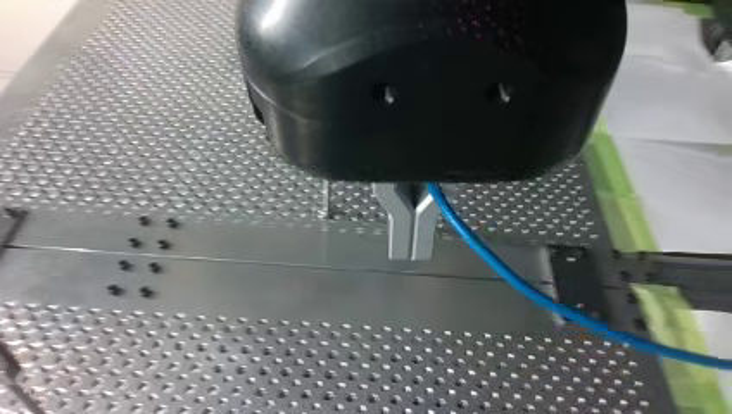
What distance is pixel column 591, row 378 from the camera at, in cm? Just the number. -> 49.6
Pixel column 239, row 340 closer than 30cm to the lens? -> No
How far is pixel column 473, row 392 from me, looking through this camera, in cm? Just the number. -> 48.0
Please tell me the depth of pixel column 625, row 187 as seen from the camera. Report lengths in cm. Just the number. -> 67.4
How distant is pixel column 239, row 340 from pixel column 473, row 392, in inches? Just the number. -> 8.8
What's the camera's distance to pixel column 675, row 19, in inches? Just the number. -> 39.3
